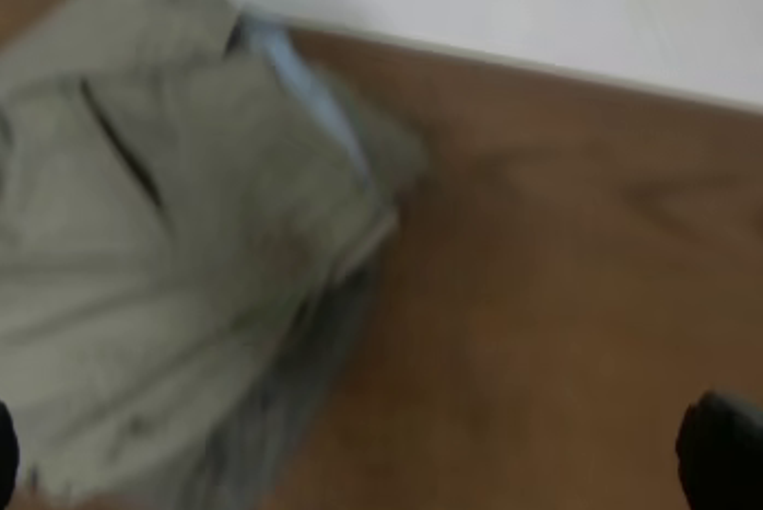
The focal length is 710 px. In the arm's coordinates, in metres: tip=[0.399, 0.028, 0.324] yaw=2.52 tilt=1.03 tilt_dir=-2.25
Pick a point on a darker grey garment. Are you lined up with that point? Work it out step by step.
Darker grey garment: at (197, 495)
Where the gripper would land if it went straight down: below the picture
Error right in the picture ≈ -0.045 m
Error up in the picture ≈ 0.035 m
Picture right, in the arm's axes = (cos(yaw), sin(yaw)) = (cos(2.52), sin(2.52)) = (-0.813, 0.582)
Picture up, in the arm's axes = (-sin(yaw), cos(yaw)) = (-0.582, -0.813)
Move = error right * picture right + error up * picture up = -0.045 * (-0.813, 0.582) + 0.035 * (-0.582, -0.813) = (0.016, -0.055) m
Goal = tip + move = (0.399, 0.028) + (0.016, -0.055) = (0.415, -0.027) m
Distance to move = sqrt(0.016^2 + (-0.055)^2) = 0.057 m
Lined up (within 0.02 m)? 0.057 >= 0.02, so no
